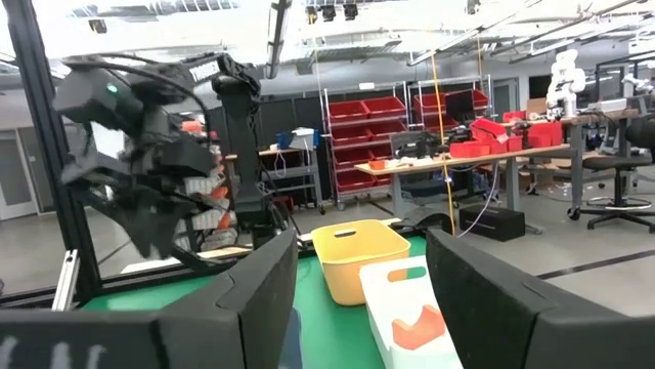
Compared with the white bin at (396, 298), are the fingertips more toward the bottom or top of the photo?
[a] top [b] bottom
a
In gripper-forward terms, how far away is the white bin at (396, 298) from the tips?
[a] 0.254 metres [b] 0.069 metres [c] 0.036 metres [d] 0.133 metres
a
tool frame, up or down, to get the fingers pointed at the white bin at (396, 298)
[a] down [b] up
a
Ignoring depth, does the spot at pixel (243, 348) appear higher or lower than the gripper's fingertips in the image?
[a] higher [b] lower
b
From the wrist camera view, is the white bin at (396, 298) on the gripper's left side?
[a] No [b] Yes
a
